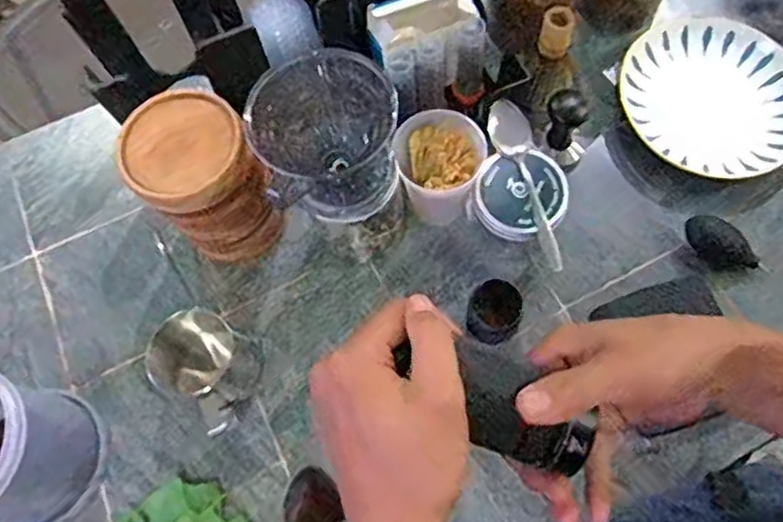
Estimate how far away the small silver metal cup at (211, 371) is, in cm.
58.9
